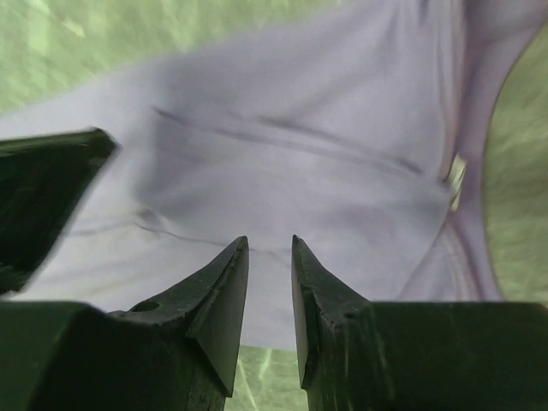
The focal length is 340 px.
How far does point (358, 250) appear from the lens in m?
0.216

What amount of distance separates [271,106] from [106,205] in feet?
0.617

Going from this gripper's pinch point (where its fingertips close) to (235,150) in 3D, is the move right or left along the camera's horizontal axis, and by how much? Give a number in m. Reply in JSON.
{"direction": "left", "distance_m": 0.026}

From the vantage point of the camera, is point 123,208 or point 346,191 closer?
point 346,191

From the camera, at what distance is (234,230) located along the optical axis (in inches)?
9.94

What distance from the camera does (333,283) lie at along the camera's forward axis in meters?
0.092

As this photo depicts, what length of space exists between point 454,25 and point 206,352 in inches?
7.11

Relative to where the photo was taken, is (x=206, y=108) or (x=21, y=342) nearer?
(x=21, y=342)

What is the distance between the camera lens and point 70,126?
0.295m

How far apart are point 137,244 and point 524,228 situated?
28.7 cm

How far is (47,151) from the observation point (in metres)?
0.161

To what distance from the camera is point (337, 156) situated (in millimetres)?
205

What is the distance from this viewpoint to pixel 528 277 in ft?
0.590

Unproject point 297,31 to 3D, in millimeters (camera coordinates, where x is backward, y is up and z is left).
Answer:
(-194, 100, -10)

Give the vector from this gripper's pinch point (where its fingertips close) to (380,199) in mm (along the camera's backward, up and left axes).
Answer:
(-52, 21, -65)

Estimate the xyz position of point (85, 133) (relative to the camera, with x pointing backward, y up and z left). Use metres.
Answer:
(-0.176, 0.037, 0.103)

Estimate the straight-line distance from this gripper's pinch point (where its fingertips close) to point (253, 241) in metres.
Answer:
0.100

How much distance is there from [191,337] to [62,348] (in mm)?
32

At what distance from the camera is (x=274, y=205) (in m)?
0.233

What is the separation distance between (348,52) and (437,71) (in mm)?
48

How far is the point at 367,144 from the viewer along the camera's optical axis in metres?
0.196

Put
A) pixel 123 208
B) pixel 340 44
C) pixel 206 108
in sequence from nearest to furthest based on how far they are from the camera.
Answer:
pixel 340 44 < pixel 206 108 < pixel 123 208

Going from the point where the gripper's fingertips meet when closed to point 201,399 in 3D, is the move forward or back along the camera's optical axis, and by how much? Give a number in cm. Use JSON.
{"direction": "back", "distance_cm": 7.3}

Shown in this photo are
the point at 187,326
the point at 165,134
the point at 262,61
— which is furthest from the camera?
the point at 165,134

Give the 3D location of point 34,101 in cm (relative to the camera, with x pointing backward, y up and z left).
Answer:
(-30.6, 9.4, 22.6)

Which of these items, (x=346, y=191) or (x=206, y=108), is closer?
(x=346, y=191)

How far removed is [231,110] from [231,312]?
0.155 m
